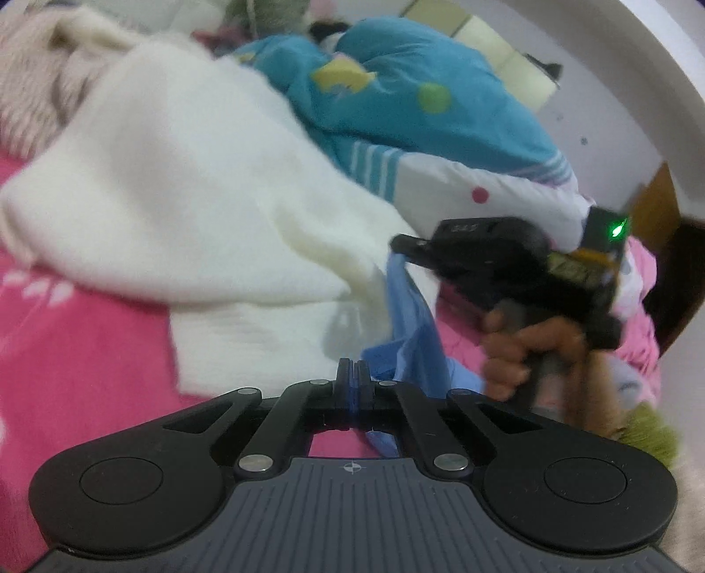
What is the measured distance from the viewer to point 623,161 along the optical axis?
1.763 metres

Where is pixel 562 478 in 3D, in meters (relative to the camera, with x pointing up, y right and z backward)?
(-0.038, 0.042, -0.048)

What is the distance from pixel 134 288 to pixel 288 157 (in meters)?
0.185

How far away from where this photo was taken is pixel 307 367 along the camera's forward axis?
0.192 meters

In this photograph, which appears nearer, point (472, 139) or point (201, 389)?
point (201, 389)

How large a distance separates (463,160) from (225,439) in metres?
0.483

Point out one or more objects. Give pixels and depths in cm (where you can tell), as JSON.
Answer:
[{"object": "brown door", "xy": [657, 207]}, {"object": "pink bed sheet", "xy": [75, 335], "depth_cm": 11.0}, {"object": "light blue garment", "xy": [414, 326]}, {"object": "white fleece blanket", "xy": [185, 194], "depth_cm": 17.0}]

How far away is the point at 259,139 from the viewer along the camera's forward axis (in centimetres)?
25.2

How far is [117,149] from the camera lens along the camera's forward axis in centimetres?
16.0

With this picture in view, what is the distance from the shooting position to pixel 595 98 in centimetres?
168.2

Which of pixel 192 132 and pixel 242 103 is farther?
pixel 242 103

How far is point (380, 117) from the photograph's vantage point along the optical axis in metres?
0.420

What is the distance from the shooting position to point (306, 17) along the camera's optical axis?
0.728m

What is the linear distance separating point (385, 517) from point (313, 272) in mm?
210

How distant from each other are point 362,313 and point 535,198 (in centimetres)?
27.4

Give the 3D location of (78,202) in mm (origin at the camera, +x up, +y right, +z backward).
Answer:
(49, -160, -136)

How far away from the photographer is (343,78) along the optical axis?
403 mm

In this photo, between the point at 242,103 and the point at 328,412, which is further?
the point at 242,103
